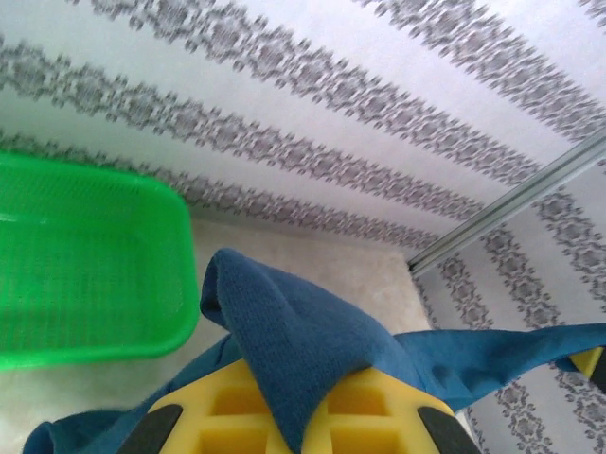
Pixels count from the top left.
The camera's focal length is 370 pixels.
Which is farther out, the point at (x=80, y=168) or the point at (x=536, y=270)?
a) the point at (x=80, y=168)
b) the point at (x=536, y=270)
b
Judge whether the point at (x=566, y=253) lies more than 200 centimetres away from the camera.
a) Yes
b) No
b
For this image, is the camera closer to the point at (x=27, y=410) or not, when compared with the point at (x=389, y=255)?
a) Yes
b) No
a
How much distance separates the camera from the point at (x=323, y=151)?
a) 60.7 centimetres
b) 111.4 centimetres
a
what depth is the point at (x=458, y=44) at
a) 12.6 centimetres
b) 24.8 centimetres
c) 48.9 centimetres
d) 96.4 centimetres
c
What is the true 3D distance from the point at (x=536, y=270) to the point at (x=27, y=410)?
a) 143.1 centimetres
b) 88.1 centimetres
b
